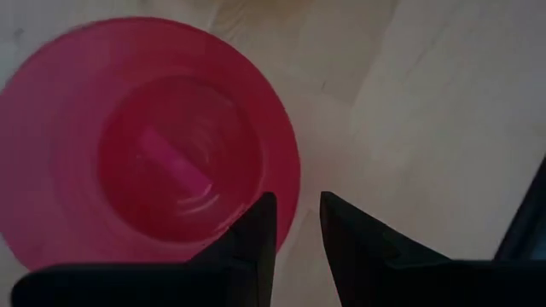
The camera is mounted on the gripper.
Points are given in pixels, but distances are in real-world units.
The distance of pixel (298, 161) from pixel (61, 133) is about 4.8 in.
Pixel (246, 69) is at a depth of 5.6 in.
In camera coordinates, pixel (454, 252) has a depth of 6.5 in.
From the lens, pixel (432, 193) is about 6.3 in away.
